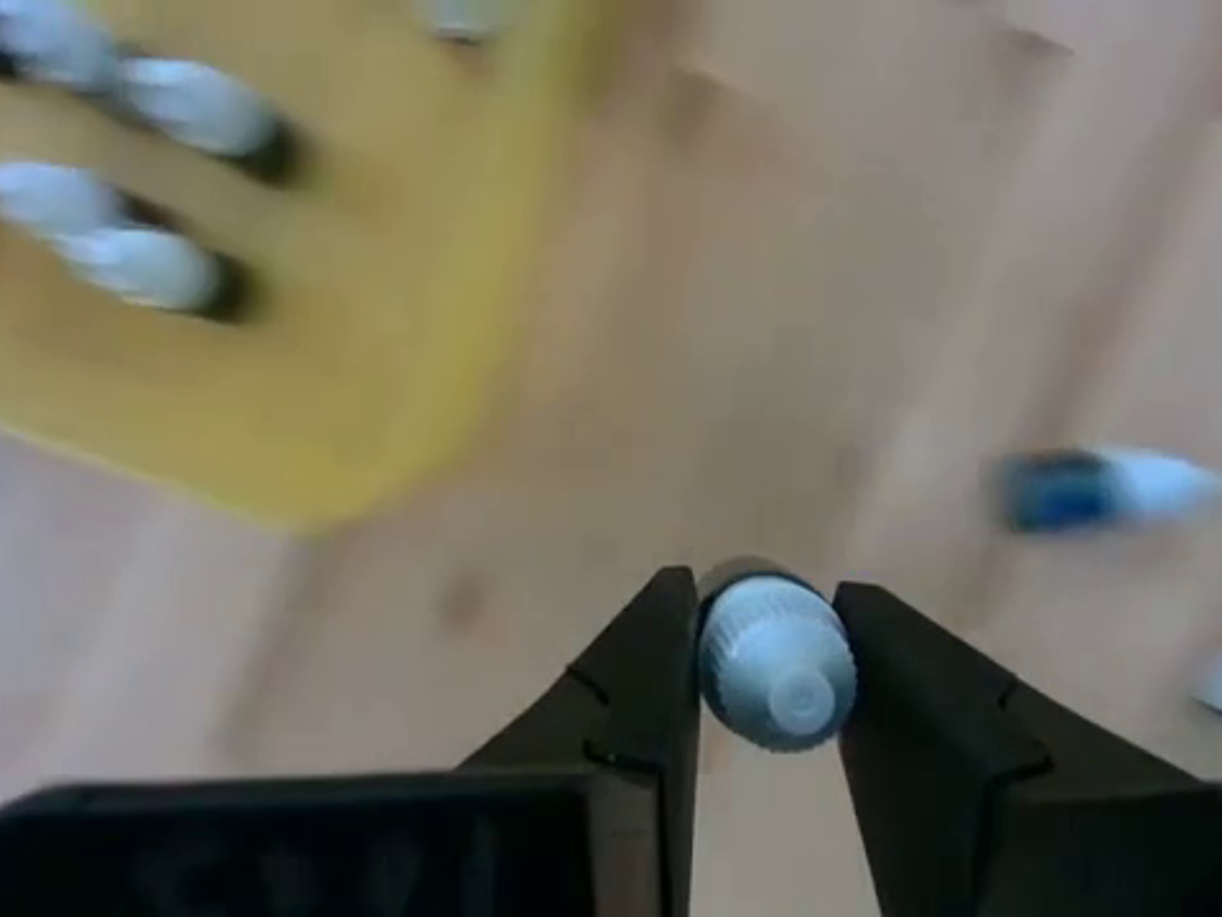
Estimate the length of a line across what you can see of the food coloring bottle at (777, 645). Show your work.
Real size: about 2.1 cm
Opposite edges: (777, 569), (777, 752)
Size in the image = 752 - 569 = 183 px
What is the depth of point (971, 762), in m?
0.066
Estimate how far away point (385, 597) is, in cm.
22.4
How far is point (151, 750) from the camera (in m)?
0.229
